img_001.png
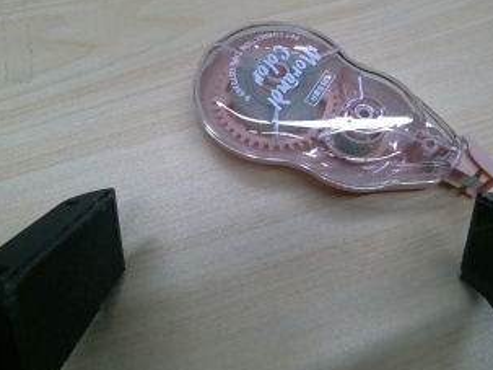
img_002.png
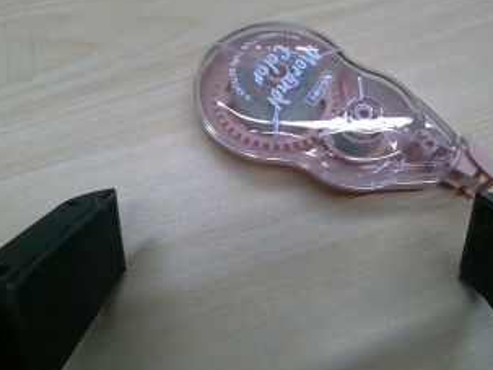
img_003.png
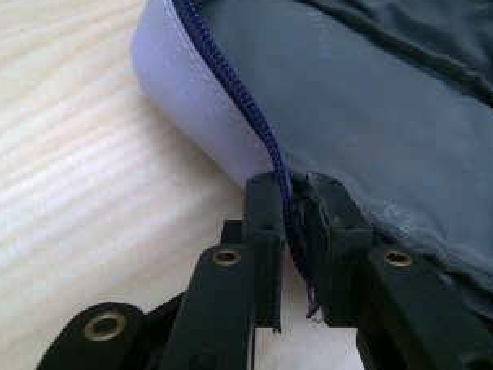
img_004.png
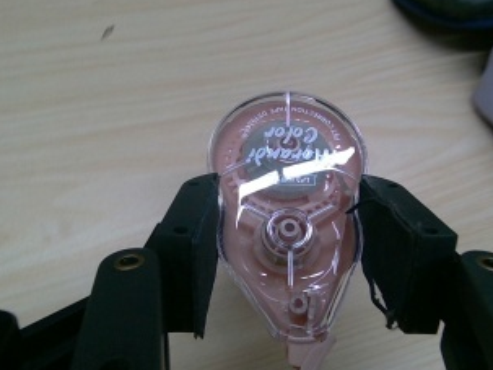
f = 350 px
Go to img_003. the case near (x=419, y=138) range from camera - 15.6 cm
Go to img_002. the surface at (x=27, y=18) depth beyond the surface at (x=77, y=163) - 3.1 cm
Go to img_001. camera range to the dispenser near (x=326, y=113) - 10.3 cm
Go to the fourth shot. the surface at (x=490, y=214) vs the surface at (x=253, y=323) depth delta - 2.8 cm
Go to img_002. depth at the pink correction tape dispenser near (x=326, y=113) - 10.4 cm
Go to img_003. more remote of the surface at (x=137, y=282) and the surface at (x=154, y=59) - the surface at (x=137, y=282)
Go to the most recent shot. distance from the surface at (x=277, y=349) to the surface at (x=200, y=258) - 8.3 cm
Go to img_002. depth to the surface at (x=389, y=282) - 9.7 cm
